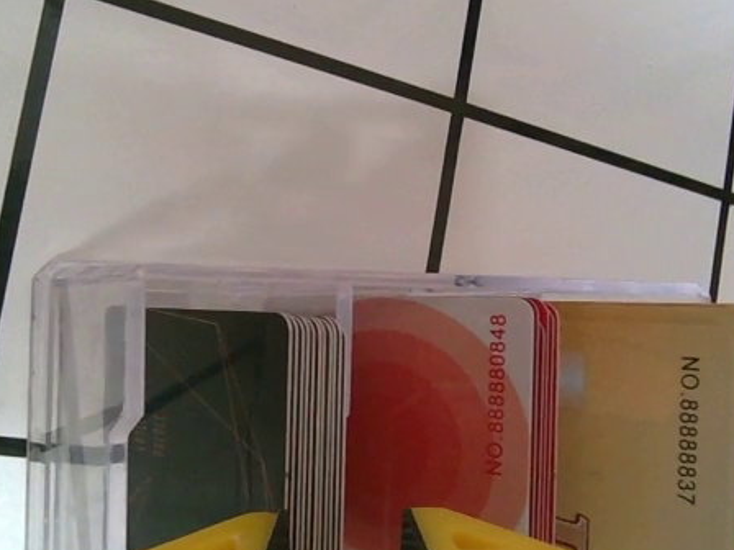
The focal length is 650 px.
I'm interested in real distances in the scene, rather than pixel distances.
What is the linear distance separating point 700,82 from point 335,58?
12.2 cm

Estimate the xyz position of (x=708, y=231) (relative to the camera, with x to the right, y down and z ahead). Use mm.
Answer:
(107, -13, 209)

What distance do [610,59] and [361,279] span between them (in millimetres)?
103

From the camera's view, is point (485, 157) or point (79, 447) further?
point (485, 157)

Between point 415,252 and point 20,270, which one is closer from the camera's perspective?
point 20,270

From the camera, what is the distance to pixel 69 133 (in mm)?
137

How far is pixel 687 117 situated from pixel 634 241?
0.045 meters

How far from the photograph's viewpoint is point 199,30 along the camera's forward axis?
0.489 feet

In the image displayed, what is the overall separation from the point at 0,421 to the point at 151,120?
7.3cm

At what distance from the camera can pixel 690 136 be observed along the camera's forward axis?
208 mm

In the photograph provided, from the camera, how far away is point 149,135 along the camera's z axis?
0.144m

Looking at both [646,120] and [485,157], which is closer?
[485,157]

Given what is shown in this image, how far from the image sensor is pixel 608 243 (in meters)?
0.193

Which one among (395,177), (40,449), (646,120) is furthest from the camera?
(646,120)

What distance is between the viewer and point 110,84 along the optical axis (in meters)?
0.141

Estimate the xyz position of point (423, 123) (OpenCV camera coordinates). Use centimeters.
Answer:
(1.4, -3.9, 17.1)

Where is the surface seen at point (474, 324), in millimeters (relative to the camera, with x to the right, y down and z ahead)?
(16, 7, 95)

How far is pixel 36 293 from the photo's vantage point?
133 millimetres

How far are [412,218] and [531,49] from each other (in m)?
0.061

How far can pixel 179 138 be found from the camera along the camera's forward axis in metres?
0.146

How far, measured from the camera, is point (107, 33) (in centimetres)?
14.1

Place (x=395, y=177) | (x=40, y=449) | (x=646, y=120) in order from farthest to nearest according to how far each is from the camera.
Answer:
(x=646, y=120), (x=395, y=177), (x=40, y=449)

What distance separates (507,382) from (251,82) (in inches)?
3.84
